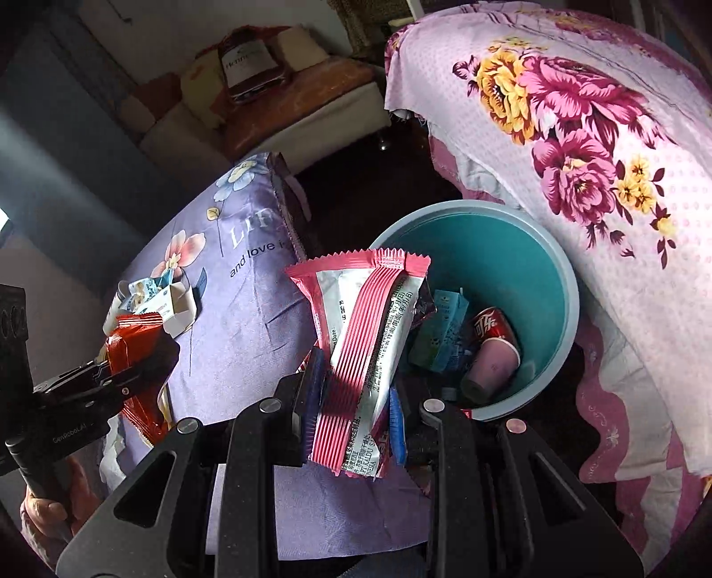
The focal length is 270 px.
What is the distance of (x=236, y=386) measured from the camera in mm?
226

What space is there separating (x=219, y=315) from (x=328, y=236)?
75.8 centimetres

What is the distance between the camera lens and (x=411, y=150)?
3.468ft

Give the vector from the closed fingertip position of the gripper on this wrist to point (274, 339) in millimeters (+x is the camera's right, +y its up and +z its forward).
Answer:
(-69, -11, 103)

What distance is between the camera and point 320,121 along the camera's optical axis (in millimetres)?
869

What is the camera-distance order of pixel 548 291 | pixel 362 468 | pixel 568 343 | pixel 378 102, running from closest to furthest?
pixel 362 468 → pixel 568 343 → pixel 548 291 → pixel 378 102

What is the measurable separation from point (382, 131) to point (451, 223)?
96.0 centimetres

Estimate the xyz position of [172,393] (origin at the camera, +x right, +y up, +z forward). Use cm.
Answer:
(-21.4, -12.8, 25.7)

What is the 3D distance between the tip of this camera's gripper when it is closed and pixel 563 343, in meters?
0.184

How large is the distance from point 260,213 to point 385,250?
270 mm

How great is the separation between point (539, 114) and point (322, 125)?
857mm

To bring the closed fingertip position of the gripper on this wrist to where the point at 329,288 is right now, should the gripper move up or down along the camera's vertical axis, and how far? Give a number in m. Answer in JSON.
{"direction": "up", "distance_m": 0.036}

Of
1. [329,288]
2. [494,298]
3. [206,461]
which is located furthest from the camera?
[494,298]

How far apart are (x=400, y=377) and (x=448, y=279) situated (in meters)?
0.327

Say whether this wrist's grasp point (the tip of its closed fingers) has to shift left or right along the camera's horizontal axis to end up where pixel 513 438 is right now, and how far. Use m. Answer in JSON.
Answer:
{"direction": "right", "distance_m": 0.044}

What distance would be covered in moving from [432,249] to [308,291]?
0.252m

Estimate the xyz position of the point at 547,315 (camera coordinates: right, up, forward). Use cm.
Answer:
(22.9, -3.4, 26.0)

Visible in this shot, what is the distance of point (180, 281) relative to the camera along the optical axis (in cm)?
34.9

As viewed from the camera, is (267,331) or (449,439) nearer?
(449,439)

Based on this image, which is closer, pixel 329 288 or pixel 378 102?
pixel 329 288

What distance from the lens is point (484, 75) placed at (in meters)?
0.249

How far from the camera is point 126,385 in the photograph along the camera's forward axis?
0.121 metres

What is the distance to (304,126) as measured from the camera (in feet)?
2.824

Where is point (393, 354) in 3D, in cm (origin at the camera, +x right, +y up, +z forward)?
(1.6, -2.5, 9.9)

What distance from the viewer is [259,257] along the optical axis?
11.48 inches

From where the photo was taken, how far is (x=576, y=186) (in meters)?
0.205

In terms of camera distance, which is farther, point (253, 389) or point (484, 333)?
point (484, 333)
